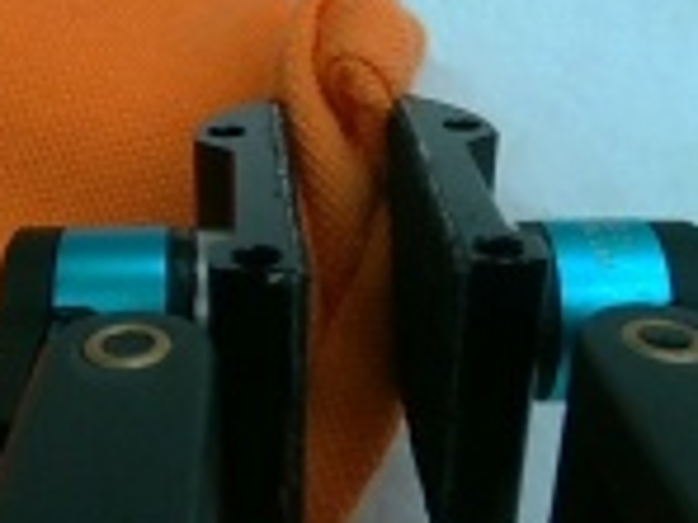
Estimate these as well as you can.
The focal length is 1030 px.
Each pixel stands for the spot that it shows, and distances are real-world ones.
Euclidean distance point 473,233 to point 426,186: 10 mm.
Distance (point 115,365, point 148,138): 43 mm.
Euclidean point 172,195–point 455,58: 44 mm.
point 148,138 depth estimate: 109 mm.
point 115,365 distance from lens: 71 mm.
distant one of point 172,195, point 455,58: Point 455,58.
